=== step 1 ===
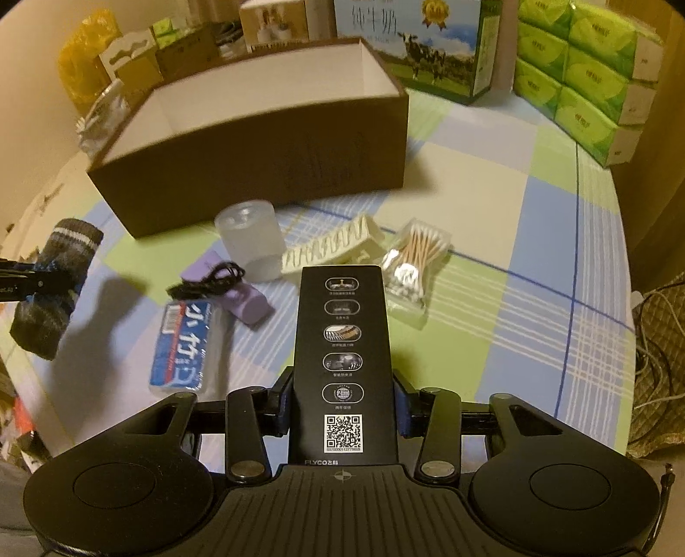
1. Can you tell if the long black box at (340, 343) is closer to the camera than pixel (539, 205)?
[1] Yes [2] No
[1] Yes
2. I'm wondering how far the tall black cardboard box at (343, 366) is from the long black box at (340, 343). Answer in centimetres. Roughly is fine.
1 centimetre
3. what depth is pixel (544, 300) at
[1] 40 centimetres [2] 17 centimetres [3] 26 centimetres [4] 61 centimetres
[3] 26 centimetres
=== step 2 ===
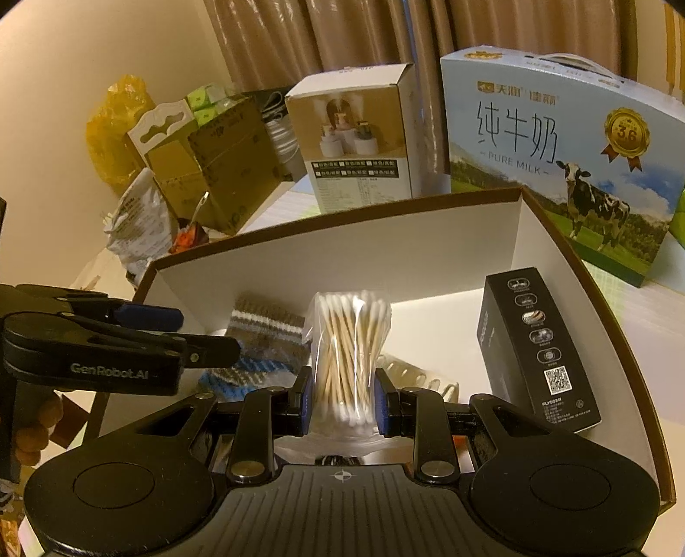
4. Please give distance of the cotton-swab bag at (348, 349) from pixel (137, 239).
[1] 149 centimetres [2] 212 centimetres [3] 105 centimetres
[3] 105 centimetres
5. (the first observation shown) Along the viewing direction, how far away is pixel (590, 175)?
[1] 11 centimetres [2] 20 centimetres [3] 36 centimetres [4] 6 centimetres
[3] 36 centimetres
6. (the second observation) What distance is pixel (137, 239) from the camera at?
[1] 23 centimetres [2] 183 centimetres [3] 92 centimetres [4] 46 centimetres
[3] 92 centimetres
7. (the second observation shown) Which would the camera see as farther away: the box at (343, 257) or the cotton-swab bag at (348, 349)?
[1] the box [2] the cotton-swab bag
[1] the box
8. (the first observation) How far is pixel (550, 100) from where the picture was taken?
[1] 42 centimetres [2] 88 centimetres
[1] 42 centimetres
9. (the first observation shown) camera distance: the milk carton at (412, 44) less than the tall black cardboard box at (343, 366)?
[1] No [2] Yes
[1] No
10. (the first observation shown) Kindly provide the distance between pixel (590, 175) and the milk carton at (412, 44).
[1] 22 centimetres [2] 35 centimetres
[2] 35 centimetres
